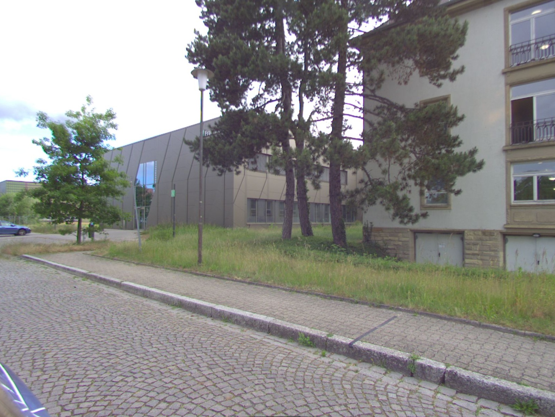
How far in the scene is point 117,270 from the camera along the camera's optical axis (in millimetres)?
10094

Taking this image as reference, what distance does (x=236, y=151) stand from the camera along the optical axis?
13.2 meters

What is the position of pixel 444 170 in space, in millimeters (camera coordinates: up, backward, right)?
(1289, -12064, 5869)

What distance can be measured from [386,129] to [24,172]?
1638cm

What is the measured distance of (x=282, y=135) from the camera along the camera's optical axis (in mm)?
13681

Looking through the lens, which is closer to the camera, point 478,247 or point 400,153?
point 400,153

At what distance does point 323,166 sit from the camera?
454 inches

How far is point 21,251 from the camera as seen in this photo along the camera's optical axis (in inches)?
601

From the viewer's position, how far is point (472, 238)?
16.5 meters

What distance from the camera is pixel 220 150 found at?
13844 mm

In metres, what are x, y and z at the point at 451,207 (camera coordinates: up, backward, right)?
(0.03, -17.16, 8.71)

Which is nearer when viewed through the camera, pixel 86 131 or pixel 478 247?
pixel 478 247

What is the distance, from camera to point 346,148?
11140mm

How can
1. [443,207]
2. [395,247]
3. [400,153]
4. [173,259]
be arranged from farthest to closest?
[395,247] → [443,207] → [400,153] → [173,259]

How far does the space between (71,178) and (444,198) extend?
1673cm

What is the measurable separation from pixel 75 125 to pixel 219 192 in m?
13.6

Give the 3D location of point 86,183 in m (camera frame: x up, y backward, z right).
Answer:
(1.23, -17.56, -9.55)

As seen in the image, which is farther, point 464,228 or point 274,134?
point 464,228

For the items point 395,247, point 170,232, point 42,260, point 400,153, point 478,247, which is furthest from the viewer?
point 170,232

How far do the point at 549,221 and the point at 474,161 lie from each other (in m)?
5.45

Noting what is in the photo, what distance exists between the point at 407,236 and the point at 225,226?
15.4m

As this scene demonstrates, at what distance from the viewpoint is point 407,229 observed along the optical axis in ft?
61.0

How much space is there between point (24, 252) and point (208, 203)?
1649 cm
